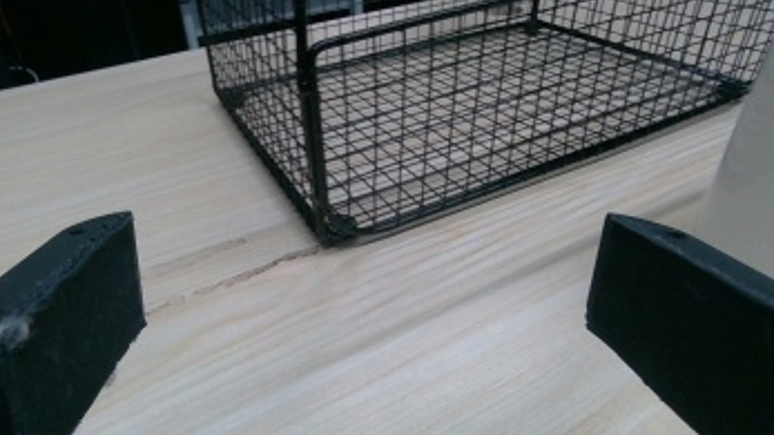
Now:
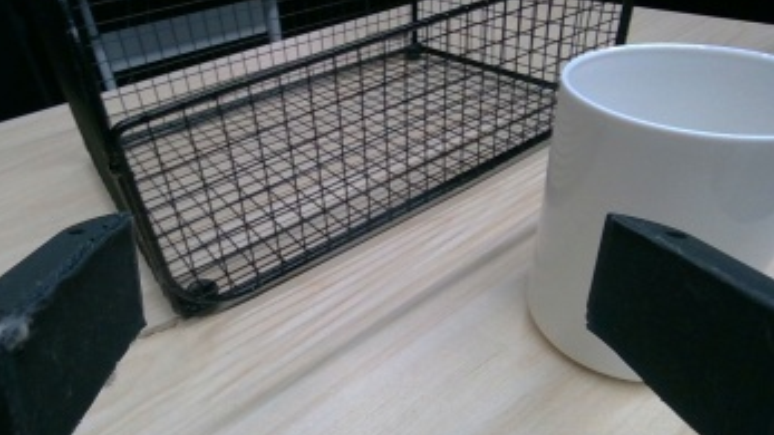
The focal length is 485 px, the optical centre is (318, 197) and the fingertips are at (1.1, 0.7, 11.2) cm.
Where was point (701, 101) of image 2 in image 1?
out of view
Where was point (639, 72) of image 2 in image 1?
out of view
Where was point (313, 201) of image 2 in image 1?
[444, 155]
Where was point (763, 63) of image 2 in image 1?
out of view
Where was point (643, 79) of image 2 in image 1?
out of view
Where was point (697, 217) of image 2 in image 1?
out of view
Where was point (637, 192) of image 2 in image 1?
out of view
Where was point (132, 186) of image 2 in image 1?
[317, 106]
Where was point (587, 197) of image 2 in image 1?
out of view
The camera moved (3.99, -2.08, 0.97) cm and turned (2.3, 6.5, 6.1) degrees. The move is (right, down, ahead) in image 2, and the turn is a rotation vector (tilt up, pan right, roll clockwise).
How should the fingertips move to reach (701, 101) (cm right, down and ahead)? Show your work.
Same point in image 1: out of view, so can't triangulate
Depth ≈ 16.8 cm
Right of the camera ≈ 13.4 cm
Down from the camera ≈ -3.4 cm
Offset = (right, down, depth) - fingertips = (13.4, -3.4, 16.8) - (1.1, 0.7, 11.2) = (12.3, -4.1, 5.6) cm
Would the fingertips close on that exact spot? no
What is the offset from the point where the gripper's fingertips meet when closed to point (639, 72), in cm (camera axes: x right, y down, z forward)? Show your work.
Same point in image 1: out of view, so can't triangulate
Depth ≈ 17.1 cm
Right of the camera = (x - centre x) * depth / focal length = (639 - 318) * 17.1 / 485 = 11.3 cm
Down from the camera = (y - centre y) * depth / focal length = (72 - 197) * 17.1 / 485 = -4.4 cm
Offset = (right, down, depth) - fingertips = (11.3, -4.4, 17.1) - (1.1, 0.7, 11.2) = (10.2, -5.1, 5.9) cm
Would the fingertips close on that exact spot? no
